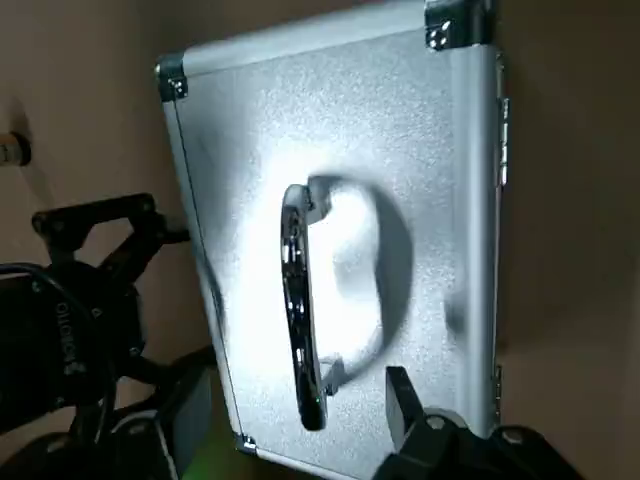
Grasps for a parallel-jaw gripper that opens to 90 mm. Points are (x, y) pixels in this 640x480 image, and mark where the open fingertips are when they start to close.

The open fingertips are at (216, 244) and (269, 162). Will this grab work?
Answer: No

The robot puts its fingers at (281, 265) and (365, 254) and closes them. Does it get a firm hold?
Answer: Yes

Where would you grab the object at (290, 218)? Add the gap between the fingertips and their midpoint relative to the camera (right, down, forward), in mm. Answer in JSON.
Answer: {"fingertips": [[272, 261], [375, 248]], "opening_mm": 51, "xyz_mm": [0, 6, 171]}

